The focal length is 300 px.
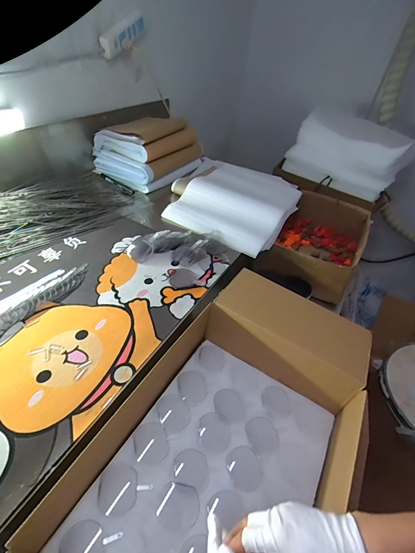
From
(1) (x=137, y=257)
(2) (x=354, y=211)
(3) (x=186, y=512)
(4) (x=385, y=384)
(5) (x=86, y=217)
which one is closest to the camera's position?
(3) (x=186, y=512)

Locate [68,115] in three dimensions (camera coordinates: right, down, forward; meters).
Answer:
(-0.425, -0.491, 0.904)

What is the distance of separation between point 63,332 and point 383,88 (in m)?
1.645

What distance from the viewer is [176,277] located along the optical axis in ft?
2.208

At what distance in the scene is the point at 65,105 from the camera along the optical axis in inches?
34.91

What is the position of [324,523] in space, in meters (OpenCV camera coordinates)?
(0.130, 0.273, 0.326)

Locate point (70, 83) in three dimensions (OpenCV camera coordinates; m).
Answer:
(-0.407, -0.576, 0.883)

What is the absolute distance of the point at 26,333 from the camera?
517 millimetres

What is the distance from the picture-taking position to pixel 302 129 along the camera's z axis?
1.242 metres

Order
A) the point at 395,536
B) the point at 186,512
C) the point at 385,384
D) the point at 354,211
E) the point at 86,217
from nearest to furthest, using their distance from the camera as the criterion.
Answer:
the point at 395,536, the point at 186,512, the point at 86,217, the point at 385,384, the point at 354,211

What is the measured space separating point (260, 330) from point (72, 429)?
358 mm

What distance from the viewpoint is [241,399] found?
1.924 feet

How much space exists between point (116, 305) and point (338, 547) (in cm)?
48.4

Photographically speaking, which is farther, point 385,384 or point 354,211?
point 354,211

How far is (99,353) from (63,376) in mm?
64

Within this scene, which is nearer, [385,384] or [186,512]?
[186,512]

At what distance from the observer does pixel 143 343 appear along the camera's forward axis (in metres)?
0.536

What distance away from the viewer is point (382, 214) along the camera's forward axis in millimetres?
1538

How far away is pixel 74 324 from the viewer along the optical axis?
54.6 cm

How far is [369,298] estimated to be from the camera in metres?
1.686

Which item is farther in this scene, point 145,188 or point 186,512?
point 145,188

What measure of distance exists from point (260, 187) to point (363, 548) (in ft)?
3.007

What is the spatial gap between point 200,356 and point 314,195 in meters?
0.823
